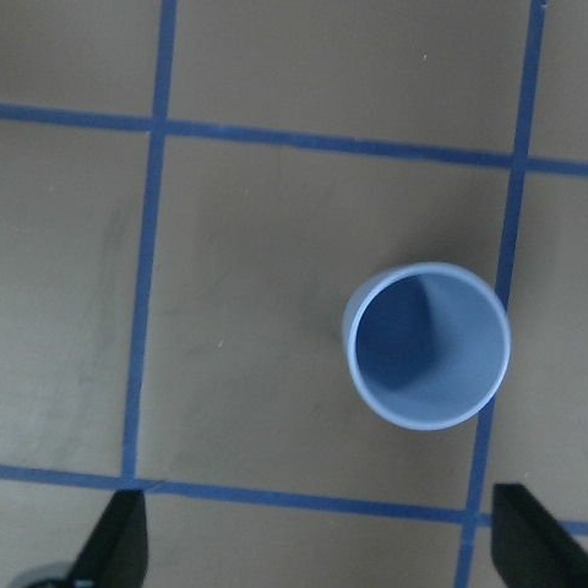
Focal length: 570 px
Does pointing the jaws straight at the cup require an upward or a downward shift in the gripper camera image?
Up
Along the line the hand is pointing, how far ahead of the fingertips does the cup lie? Report lengths in m.
Approx. 0.219 m
How far apart sideways are the gripper tips and the cup, and in what direction? Report lengths in m.
0.088 m right
